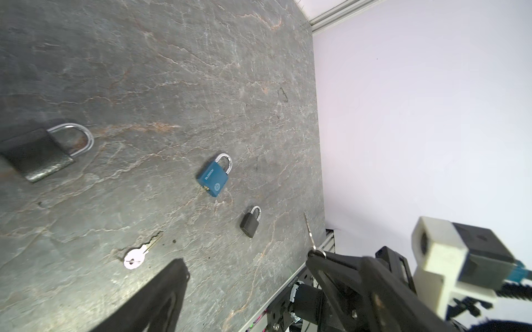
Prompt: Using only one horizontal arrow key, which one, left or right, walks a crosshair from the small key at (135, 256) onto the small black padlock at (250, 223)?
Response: right

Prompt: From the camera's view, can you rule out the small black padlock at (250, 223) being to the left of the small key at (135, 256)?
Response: yes

